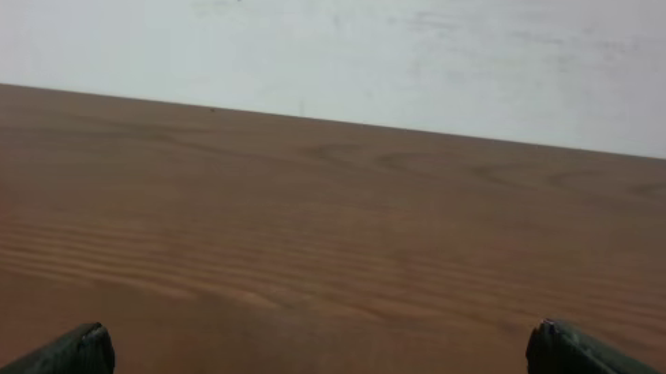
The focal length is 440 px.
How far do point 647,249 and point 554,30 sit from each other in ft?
0.903

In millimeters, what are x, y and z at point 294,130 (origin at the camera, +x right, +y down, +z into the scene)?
(-51, -74, 581)

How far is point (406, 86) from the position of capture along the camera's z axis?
58.4cm

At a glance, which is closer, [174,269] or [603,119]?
[174,269]

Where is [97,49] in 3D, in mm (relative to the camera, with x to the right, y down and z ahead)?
(-312, -182, 576)

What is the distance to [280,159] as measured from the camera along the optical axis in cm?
51.1

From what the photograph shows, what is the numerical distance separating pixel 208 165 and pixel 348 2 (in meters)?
0.259

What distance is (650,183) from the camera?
554 millimetres

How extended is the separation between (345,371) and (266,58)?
41.8 cm

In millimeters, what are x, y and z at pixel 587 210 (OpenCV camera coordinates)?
(275, 26, 483)

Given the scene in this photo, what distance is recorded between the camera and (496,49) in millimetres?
556

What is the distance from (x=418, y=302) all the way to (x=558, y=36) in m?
0.402

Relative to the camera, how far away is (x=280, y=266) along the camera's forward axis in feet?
1.172

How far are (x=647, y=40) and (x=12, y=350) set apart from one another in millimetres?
702

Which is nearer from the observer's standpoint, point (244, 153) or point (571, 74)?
point (244, 153)

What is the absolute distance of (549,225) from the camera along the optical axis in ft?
1.479

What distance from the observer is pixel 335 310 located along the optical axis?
323 mm

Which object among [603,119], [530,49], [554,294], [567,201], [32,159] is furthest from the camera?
[603,119]

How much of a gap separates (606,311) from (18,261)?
0.460 metres

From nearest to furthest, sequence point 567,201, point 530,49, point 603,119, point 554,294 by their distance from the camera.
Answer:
point 554,294 < point 567,201 < point 530,49 < point 603,119

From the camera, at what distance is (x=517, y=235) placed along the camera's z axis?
431 millimetres

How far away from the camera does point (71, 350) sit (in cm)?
7.8

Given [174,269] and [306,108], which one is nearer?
[174,269]
